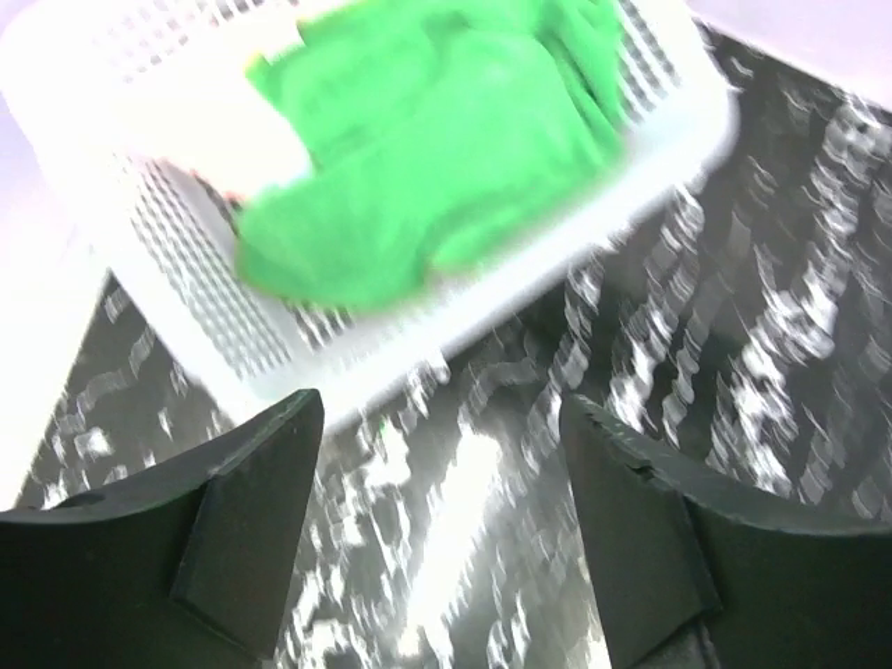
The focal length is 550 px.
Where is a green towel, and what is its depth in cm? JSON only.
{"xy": [450, 119], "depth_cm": 33.1}
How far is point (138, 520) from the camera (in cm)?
6.3
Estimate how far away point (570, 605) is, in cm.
41.4
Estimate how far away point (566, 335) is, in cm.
41.7
